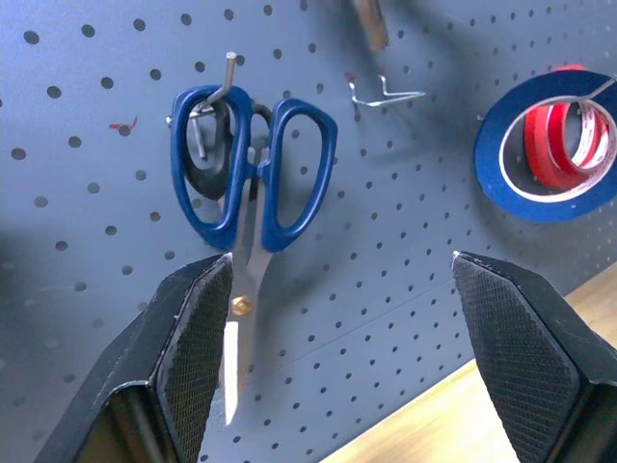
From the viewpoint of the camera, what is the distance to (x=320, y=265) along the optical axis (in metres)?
0.287

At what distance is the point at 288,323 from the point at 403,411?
0.473ft

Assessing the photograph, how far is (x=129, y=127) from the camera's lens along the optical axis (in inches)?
8.24

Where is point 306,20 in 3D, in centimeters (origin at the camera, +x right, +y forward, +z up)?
(-0.2, 24.0, 13.5)

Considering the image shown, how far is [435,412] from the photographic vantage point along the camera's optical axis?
329 mm

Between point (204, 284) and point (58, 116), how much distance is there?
0.168m

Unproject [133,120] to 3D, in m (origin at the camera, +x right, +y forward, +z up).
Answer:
(-0.097, 0.210, 0.063)

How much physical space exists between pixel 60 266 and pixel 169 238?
0.195 ft

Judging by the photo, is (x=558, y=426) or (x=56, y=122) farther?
(x=56, y=122)

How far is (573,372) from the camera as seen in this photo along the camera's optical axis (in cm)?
6.0

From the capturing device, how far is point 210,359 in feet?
0.278

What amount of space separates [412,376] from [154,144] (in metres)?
0.307

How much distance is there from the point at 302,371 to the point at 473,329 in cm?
23.2

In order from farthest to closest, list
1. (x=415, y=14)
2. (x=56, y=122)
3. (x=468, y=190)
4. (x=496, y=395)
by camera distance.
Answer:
(x=468, y=190), (x=415, y=14), (x=56, y=122), (x=496, y=395)

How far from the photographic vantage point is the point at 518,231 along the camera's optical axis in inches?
15.33

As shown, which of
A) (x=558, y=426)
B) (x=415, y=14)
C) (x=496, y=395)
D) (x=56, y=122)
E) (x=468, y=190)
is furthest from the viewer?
(x=468, y=190)

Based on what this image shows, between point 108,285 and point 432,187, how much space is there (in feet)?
0.824

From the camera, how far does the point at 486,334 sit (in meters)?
0.089

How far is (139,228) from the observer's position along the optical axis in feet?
0.730

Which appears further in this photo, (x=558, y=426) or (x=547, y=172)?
(x=547, y=172)

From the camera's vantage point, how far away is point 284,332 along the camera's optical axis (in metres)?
0.289

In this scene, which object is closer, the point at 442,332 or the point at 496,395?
the point at 496,395

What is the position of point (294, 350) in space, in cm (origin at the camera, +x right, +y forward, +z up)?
(-1.1, 29.9, -9.2)
